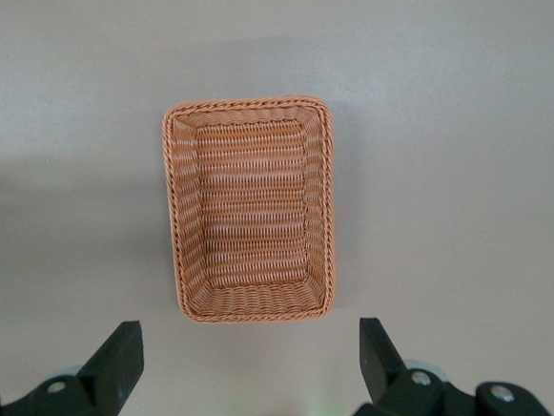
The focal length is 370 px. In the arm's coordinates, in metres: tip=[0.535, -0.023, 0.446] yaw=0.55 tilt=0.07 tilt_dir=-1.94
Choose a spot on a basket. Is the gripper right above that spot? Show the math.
Basket: at (249, 161)
Going straight down, the gripper lands at: (282, 183)
Gap right in the image ≈ -0.052 m
Gap up in the image ≈ 0.037 m
Image right, in the arm's axes = (cos(yaw), sin(yaw)) = (cos(0.55), sin(0.55)) = (0.853, 0.523)
Image up, in the arm's axes = (-sin(yaw), cos(yaw)) = (-0.523, 0.853)
Move = gap right × image right + gap up × image up = -0.052 × (0.853, 0.523) + 0.037 × (-0.523, 0.853) = (-0.064, 0.004) m
New position = tip + move = (0.535, -0.023) + (-0.064, 0.004) = (0.471, -0.019) m
Distance to move = √((-0.064)² + 0.004²) = 0.064 m
Lined up (within 0.02 m)? 0.064 ≥ 0.02, so no
